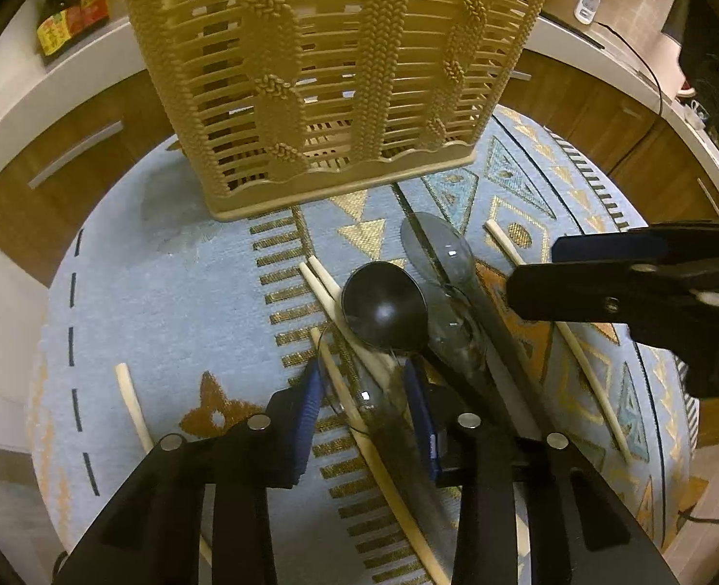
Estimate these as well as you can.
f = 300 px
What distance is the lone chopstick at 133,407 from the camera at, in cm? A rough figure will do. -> About 11 cm.
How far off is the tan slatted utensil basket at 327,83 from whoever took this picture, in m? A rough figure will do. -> Depth: 0.10 m.
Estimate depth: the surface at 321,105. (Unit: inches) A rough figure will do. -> Roughly 4 in from the viewpoint.
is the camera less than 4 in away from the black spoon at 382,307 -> no
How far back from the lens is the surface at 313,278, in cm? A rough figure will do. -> It's roughly 14 cm from the lens.
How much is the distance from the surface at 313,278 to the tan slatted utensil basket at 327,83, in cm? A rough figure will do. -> Best guess: 9 cm.
